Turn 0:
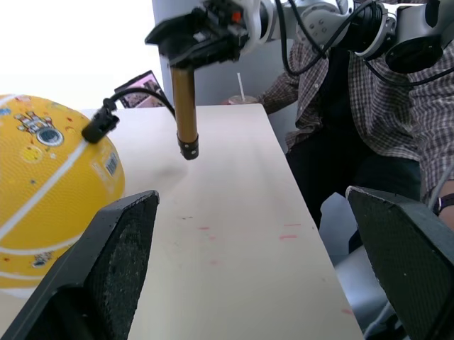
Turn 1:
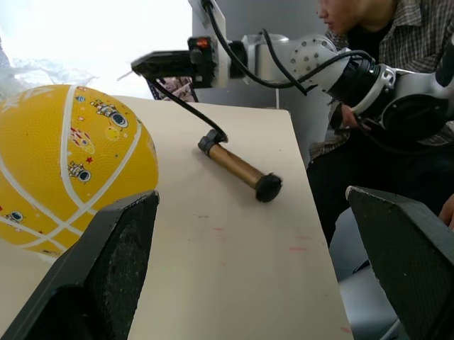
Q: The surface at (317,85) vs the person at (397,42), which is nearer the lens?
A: the surface at (317,85)
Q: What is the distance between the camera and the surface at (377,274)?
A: ~3.3 inches
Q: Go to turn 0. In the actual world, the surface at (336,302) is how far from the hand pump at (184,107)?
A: ~10.2 inches
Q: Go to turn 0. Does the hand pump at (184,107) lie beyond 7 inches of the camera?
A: yes
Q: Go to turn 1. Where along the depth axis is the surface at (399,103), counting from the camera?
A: ~12.3 inches
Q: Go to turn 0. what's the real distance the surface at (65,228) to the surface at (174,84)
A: ~7.1 inches
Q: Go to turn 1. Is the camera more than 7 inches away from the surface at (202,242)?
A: yes
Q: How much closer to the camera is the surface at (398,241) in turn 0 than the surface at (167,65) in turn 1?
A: 10.1 inches
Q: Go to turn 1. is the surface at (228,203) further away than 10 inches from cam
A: yes
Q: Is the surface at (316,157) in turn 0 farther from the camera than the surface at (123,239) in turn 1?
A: yes
